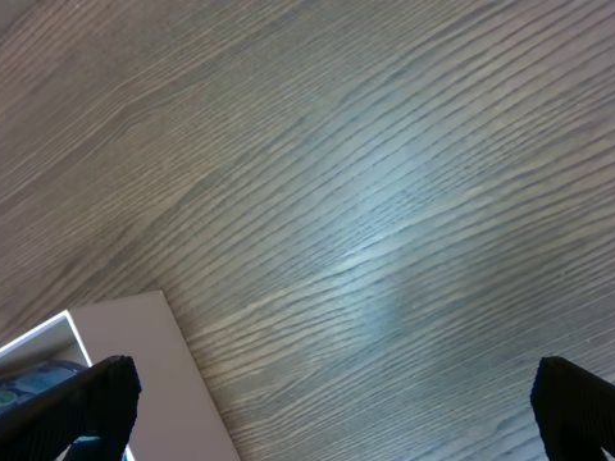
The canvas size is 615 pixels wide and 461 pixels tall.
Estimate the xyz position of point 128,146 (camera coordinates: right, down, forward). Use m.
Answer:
(-0.168, -0.079, 0.401)

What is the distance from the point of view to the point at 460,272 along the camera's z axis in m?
0.31

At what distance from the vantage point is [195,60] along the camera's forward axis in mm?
382

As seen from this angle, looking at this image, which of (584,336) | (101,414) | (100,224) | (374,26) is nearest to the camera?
(101,414)

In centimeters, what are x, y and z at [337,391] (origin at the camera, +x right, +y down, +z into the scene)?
(2.5, 13.2, 33.9)

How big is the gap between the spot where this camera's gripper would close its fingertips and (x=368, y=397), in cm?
26.1

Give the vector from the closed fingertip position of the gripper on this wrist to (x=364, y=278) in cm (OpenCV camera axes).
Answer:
(4.2, 0.4, 23.9)

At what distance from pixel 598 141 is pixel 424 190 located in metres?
0.13

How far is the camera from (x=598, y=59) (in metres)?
0.29

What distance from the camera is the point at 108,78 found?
1.342 feet

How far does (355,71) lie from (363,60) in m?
0.01

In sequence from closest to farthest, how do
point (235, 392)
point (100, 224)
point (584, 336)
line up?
point (584, 336), point (235, 392), point (100, 224)

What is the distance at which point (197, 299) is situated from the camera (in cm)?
37.7

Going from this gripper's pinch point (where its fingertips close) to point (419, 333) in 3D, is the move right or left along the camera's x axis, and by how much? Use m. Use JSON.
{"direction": "right", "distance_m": 0.083}

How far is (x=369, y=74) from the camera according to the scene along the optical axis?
13.22 inches

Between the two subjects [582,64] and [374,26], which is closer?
[582,64]

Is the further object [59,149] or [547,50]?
[59,149]

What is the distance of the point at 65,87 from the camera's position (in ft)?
1.39

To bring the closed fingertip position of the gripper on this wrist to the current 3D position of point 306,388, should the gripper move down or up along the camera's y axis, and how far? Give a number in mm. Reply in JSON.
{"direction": "down", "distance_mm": 97}

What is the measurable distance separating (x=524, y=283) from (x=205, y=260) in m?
0.26

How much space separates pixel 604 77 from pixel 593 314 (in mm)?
171

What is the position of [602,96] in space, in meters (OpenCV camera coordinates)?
(0.214, -0.097, 0.286)

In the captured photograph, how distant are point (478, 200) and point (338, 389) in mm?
188

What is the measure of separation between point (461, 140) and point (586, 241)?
11.6cm

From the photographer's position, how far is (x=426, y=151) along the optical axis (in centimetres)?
32.2

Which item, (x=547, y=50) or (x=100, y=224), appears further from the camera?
(x=100, y=224)

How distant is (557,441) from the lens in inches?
3.23
